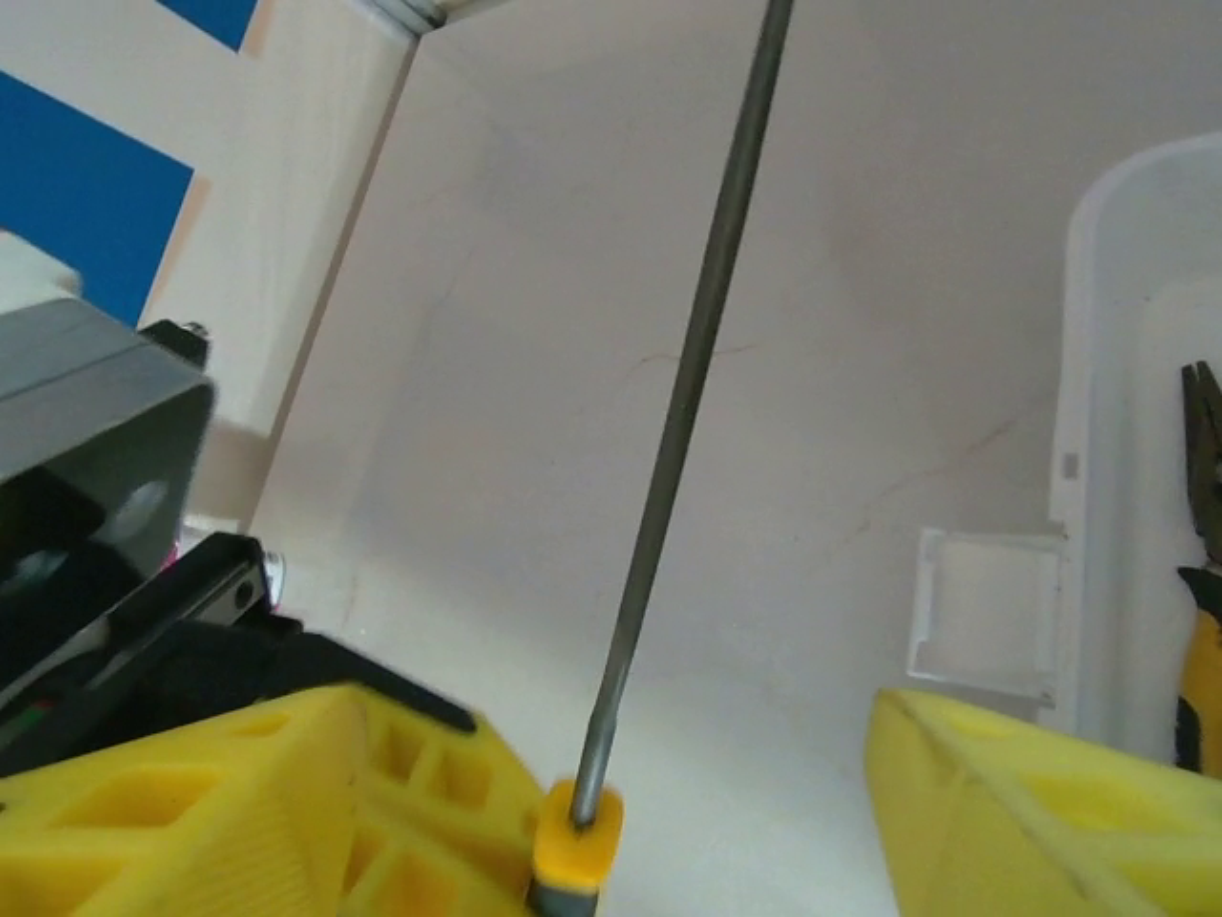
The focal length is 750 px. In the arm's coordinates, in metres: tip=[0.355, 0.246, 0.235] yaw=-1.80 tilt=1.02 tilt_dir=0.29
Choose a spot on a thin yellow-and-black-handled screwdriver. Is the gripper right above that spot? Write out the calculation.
Thin yellow-and-black-handled screwdriver: pixel (583, 812)
Going straight down, the gripper lands at: (1022, 736)
Gap right in the image ≈ -0.019 m
Gap up in the image ≈ -0.013 m
Image right, in the arm's axes = (cos(yaw), sin(yaw)) = (cos(-1.80), sin(-1.80)) = (-0.227, -0.974)
Image up, in the arm's axes = (-sin(yaw), cos(yaw)) = (0.974, -0.227)
Move = gap right * image right + gap up * image up = -0.019 * (-0.227, -0.974) + (-0.013) * (0.974, -0.227) = (-0.008, 0.021) m
New position = tip + move = (0.355, 0.246) + (-0.008, 0.021) = (0.347, 0.267) m
Length of the move = sqrt((-0.008)^2 + 0.021^2) = 0.022 m
Lined up (within 0.02 m)? 0.022 >= 0.02, so no
